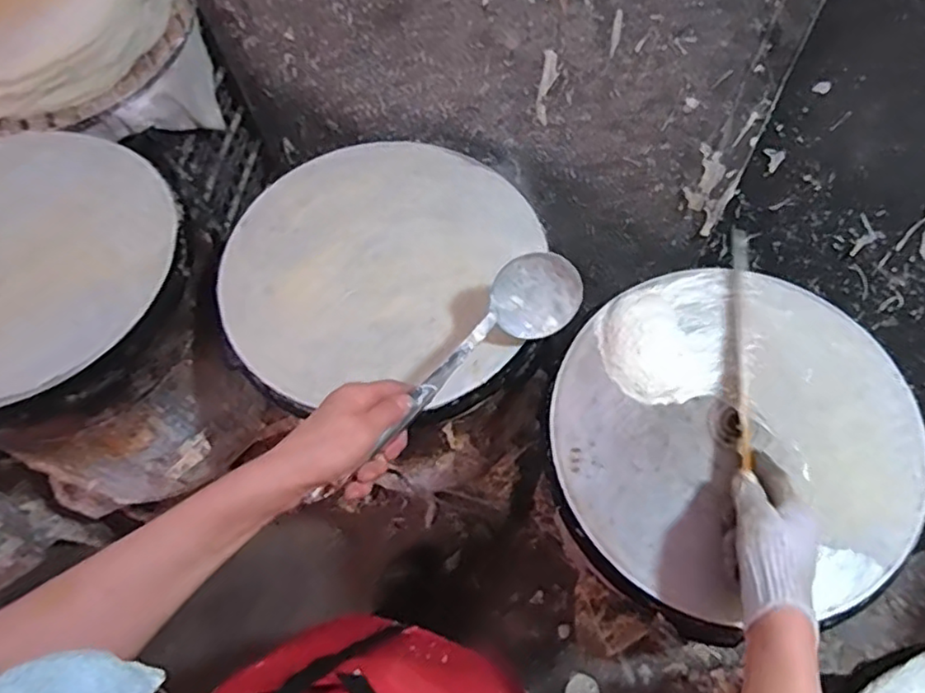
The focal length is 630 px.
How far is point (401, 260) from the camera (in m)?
0.743
